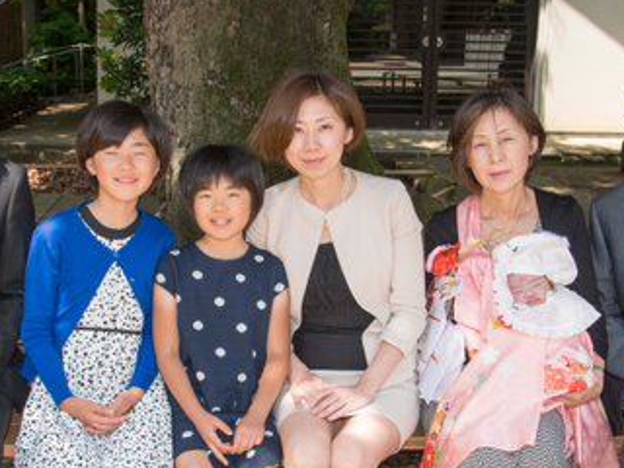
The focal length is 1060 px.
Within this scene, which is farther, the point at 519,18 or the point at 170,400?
the point at 519,18

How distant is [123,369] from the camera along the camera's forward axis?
345 centimetres

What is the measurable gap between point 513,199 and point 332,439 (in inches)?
39.3

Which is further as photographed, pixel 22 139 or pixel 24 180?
pixel 22 139

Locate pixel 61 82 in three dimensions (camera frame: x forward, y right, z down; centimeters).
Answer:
(2042, -481, -289)

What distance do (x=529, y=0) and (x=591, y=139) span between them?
1986mm

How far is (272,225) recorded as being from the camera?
363 centimetres

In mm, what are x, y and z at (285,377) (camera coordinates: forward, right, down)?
(3424, -86, 468)

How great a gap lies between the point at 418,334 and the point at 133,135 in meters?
1.14

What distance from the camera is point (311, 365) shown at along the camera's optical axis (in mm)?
3589

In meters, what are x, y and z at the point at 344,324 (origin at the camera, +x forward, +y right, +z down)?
(3.59, 0.11, 0.31)

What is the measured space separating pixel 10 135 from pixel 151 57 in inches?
360

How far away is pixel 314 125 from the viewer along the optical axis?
3.47 metres

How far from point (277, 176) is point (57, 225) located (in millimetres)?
1520

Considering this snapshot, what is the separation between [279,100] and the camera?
11.4ft

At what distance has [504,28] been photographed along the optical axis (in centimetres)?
1433

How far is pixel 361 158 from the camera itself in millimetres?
5209

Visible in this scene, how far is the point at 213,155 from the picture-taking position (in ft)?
11.2

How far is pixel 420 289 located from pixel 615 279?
0.71 metres

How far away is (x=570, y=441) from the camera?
338 cm
